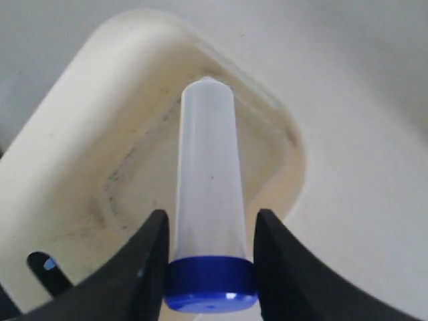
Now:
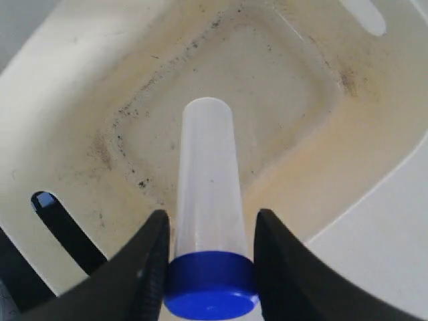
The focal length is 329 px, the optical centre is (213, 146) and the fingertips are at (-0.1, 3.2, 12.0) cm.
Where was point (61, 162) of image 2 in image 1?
[56, 226]
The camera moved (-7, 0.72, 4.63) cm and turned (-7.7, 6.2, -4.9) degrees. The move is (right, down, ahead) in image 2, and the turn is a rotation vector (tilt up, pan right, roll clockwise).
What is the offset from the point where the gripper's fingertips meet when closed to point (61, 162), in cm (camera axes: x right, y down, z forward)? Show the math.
In image 1: (56, 226)
Lens distortion: small
Without the rotation = (56, 226) rotated by (7.7, -6.2, 4.9) degrees = (9, 168)
Parallax in x = 9 − 61 = -52 px
Pixels from centre = 9 − 213 = -204 px
Depth = (focal length × move right − pixels from centre × move ahead) ÷ parallax = (329 × (-7) − (-204) × 4.63) ÷ (-52) = (-2303 − (-944.52)) ÷ (-52) = -1358.48 ÷ (-52) = 26.1 cm
Right of the camera = (x − centre x) × depth ÷ focal length = (61 − 213) × 26.1 ÷ 329 = -12.1 cm
Down from the camera = (y − centre y) × depth ÷ focal length = (162 − 146) × 26.1 ÷ 329 = 1.3 cm
Offset = (right, down, depth) − fingertips = (-12.1, 1.3, 26.1) − (-0.1, 3.2, 12.0) = (-12.0, -1.9, 14.1) cm
Would the fingertips close on that exact spot? no
